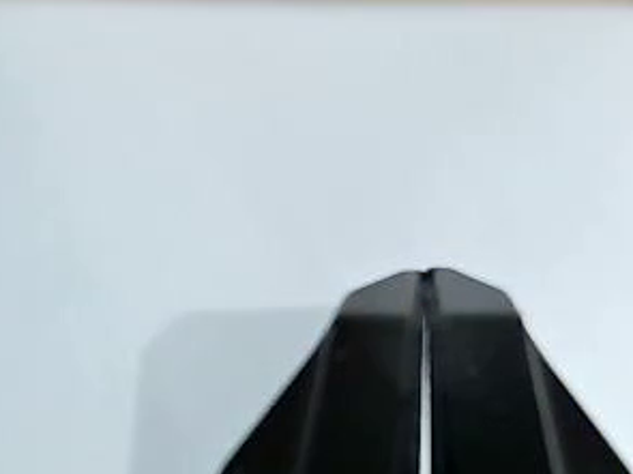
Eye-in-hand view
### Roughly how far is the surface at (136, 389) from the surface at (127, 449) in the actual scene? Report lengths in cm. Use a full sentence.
The distance of the surface at (136, 389) from the surface at (127, 449) is about 1.1cm.

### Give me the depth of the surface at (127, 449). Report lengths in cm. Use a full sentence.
Measured from the camera, the surface at (127, 449) is 12.8cm away.

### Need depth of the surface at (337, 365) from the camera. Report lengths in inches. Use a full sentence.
The z-distance from the camera to the surface at (337, 365) is 2.8in.

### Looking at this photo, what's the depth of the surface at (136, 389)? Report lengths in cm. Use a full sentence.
The surface at (136, 389) lies at roughly 13.2cm from the camera.

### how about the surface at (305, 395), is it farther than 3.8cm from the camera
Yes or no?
yes

